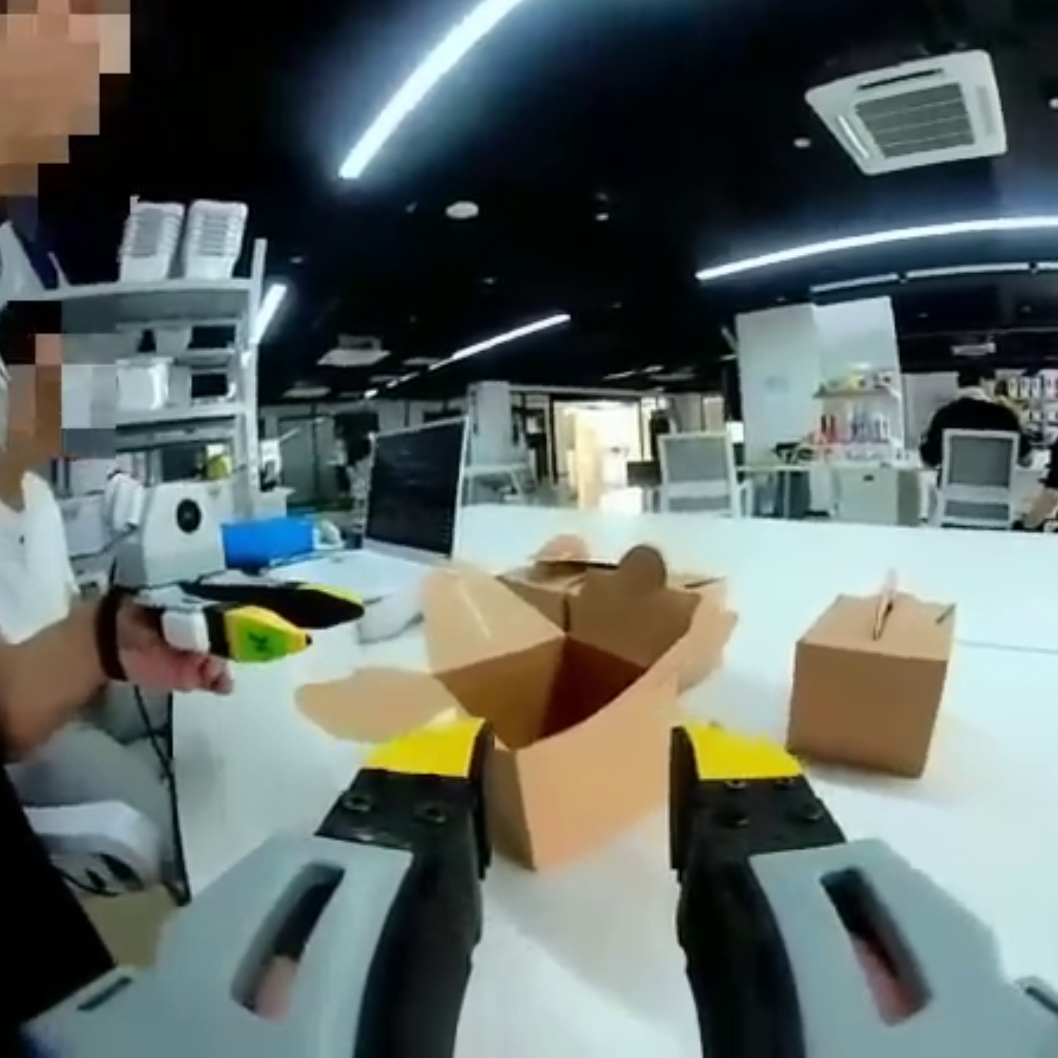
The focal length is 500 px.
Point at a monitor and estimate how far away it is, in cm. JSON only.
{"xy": [420, 460], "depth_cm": 86.9}
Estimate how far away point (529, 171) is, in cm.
263.1
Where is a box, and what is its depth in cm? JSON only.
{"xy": [872, 661], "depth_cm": 23.7}
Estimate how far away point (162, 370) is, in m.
1.598
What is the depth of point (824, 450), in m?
3.474
